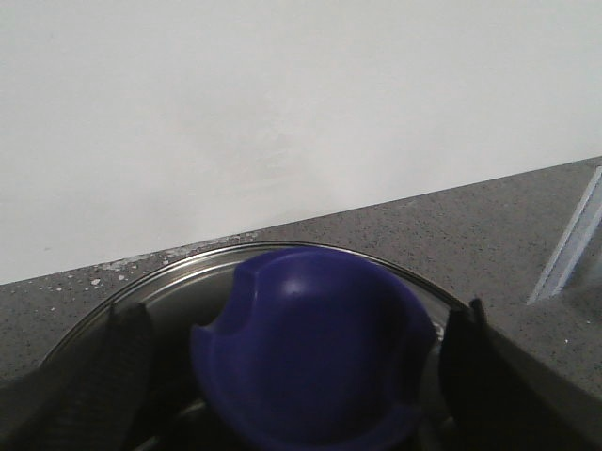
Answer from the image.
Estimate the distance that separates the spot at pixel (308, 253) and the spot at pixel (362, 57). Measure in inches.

Taking depth into account, the spot at pixel (308, 253) and the spot at pixel (362, 57) are 11.4 inches apart.

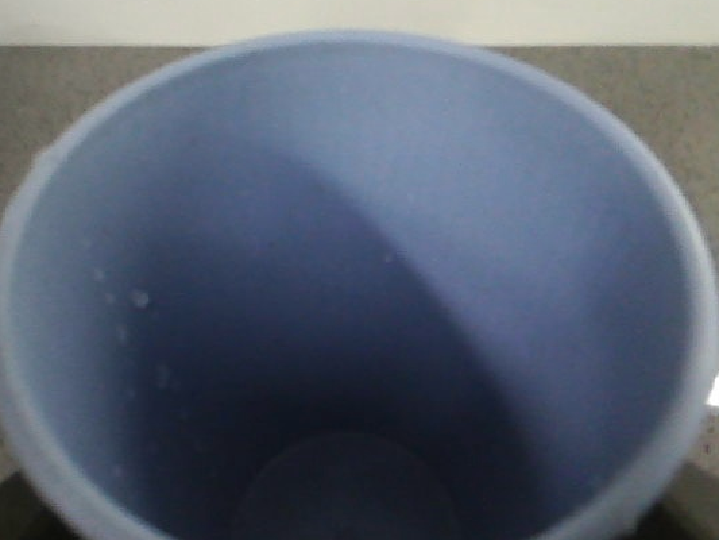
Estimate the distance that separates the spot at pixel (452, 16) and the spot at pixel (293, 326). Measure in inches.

Taking depth into account, the spot at pixel (452, 16) and the spot at pixel (293, 326) are 11.0 inches apart.

